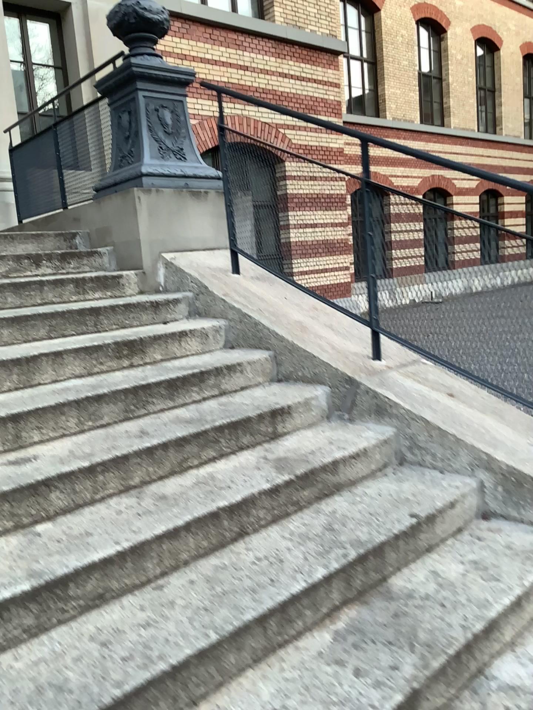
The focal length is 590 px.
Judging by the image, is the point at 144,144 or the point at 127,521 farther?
the point at 144,144

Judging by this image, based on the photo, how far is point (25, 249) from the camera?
3.42 meters

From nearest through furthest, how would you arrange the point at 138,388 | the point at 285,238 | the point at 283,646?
the point at 283,646
the point at 138,388
the point at 285,238

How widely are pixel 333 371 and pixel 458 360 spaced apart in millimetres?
526

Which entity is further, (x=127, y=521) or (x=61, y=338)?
(x=61, y=338)

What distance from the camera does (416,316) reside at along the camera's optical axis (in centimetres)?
255

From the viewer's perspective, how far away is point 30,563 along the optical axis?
1.50m

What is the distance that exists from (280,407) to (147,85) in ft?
7.51

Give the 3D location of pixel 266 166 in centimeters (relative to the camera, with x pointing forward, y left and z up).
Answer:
(307, -1, 94)

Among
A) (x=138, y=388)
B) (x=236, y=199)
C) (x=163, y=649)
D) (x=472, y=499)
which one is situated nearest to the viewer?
(x=163, y=649)

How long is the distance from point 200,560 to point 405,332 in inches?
54.1

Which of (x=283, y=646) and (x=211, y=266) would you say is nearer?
(x=283, y=646)

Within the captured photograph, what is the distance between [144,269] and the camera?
11.1 feet

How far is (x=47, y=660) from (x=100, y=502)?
22.7 inches

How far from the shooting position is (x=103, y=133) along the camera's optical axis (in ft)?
14.5

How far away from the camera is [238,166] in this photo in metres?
3.20

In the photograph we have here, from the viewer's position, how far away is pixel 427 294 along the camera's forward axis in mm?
2502

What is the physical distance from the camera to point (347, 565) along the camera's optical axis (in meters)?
1.74

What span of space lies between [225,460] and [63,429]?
58 centimetres

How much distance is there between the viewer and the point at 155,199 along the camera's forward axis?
3.43 meters

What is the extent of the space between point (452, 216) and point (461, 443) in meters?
0.90

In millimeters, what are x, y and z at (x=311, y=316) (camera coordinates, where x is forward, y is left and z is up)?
(2994, -232, 158)

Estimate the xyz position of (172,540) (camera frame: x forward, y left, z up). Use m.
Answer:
(1.68, 0.27, -0.55)
